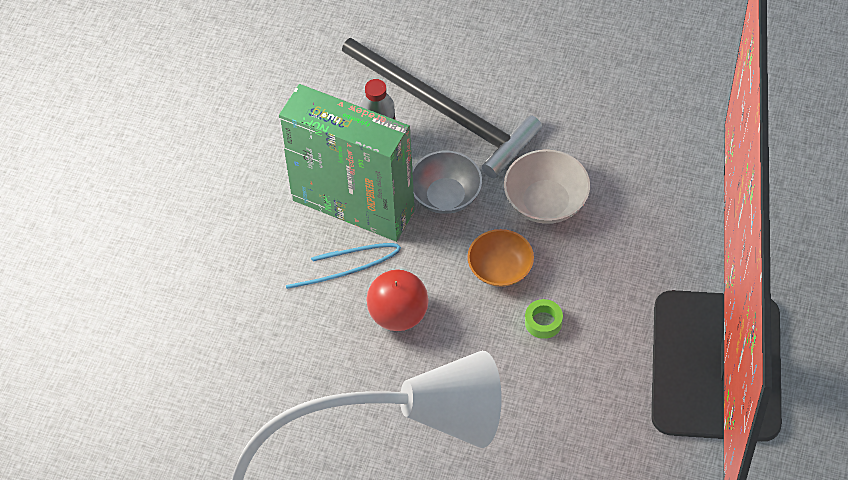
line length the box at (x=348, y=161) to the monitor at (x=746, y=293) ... 0.62m
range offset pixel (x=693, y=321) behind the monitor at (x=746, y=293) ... 0.40m
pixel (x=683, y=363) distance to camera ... 2.46m
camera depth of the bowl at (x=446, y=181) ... 2.64m
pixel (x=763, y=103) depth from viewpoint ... 2.08m
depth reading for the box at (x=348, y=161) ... 2.48m
